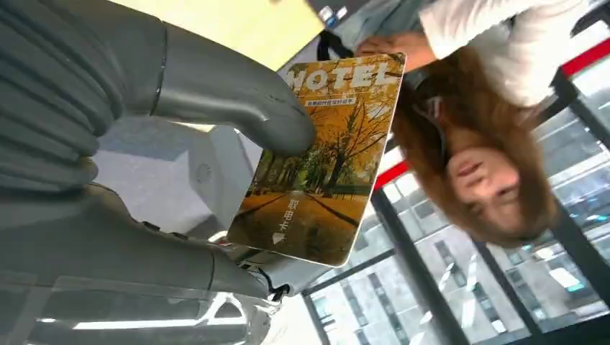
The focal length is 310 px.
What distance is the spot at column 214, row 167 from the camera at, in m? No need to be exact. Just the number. 1.4
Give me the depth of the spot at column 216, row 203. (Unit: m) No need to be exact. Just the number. 1.3
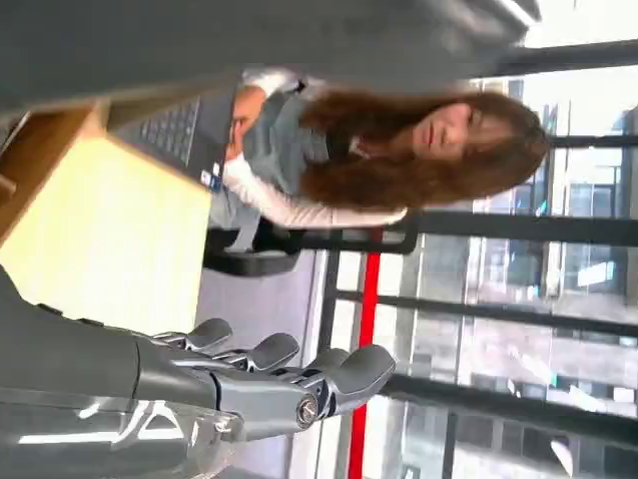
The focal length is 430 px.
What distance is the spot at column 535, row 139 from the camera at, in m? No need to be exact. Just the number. 0.9
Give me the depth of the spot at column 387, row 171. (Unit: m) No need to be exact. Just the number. 1.0
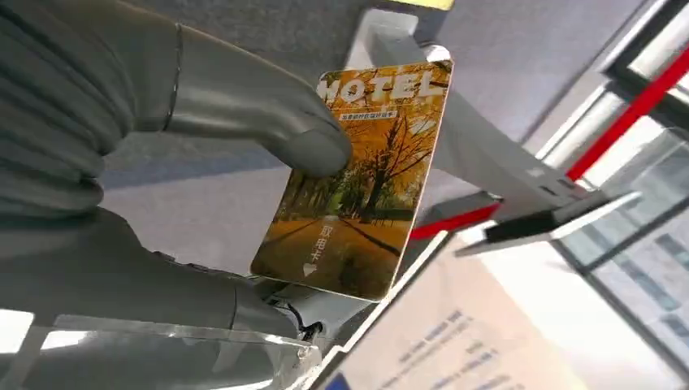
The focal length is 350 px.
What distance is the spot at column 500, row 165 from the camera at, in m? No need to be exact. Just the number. 1.0
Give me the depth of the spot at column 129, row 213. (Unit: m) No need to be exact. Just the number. 1.5
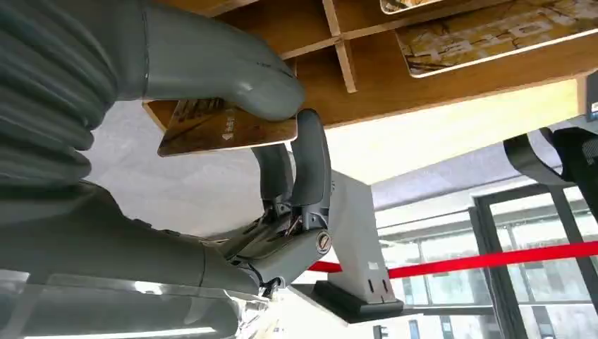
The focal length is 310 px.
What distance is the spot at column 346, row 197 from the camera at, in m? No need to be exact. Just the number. 1.3
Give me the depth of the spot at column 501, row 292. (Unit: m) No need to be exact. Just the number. 2.8
